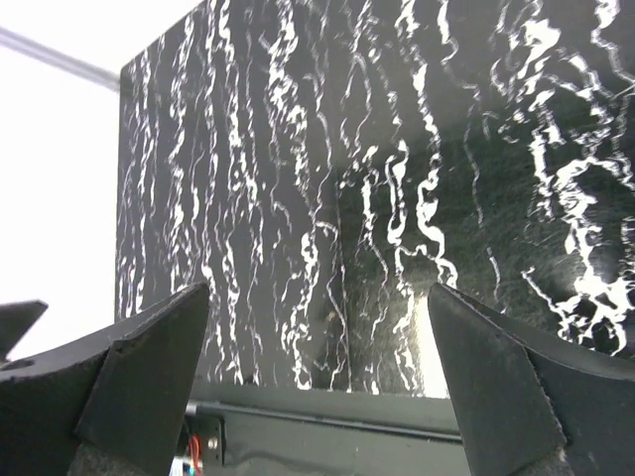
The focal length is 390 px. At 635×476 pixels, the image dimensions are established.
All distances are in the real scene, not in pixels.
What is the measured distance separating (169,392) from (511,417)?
9.1 cm

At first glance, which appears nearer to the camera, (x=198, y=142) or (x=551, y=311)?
(x=551, y=311)

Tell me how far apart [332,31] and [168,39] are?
0.45m

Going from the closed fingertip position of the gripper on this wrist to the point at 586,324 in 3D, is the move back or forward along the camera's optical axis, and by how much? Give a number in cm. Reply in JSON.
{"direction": "forward", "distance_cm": 18.6}

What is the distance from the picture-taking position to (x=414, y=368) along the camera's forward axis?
42.4 cm

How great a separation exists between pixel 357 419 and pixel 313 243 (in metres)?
0.23

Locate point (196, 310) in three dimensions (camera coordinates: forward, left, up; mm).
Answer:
(137, 44, -24)

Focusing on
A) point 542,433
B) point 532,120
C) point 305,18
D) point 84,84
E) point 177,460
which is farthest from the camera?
point 84,84

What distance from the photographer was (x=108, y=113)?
3.052 feet

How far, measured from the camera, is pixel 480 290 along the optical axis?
0.39 metres

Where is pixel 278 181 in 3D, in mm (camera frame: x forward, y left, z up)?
(574, 64, 89)

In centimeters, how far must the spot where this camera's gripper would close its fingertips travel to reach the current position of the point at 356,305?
33.4

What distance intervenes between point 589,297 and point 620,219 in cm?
7.1

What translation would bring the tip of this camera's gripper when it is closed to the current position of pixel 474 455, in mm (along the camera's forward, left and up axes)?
(-42, -45, -40)

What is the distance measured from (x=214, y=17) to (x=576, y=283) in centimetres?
72.2

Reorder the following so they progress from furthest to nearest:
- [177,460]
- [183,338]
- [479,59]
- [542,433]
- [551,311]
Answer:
[177,460] → [479,59] → [551,311] → [183,338] → [542,433]

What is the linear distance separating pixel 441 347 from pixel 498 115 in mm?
339

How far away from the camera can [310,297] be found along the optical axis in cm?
51.8

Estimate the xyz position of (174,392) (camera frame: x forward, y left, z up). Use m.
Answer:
(0.116, 0.044, -0.045)

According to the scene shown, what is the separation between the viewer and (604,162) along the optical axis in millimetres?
339

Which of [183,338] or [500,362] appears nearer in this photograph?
[500,362]

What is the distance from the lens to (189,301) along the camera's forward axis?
0.424 ft

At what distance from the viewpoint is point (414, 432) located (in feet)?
1.37

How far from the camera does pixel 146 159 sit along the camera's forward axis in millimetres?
807

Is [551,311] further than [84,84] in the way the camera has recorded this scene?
No

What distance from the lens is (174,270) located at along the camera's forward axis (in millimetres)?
710

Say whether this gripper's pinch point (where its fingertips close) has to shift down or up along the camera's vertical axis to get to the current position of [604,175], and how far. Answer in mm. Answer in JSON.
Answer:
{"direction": "up", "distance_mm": 79}
